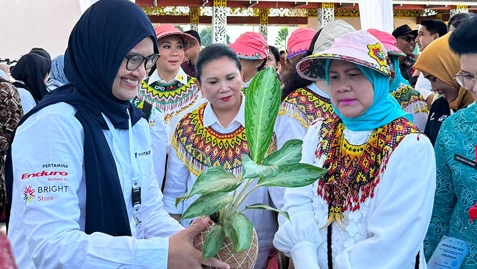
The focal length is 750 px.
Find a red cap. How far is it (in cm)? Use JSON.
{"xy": [175, 31], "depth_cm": 406.9}
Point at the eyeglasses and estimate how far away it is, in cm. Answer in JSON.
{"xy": [140, 60], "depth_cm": 208.4}
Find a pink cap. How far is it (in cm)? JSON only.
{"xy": [350, 53], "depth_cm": 228.3}
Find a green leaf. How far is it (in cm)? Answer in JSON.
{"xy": [262, 112], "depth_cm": 176.9}
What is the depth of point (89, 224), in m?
1.99
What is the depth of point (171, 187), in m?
3.04
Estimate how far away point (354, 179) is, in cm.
226.7
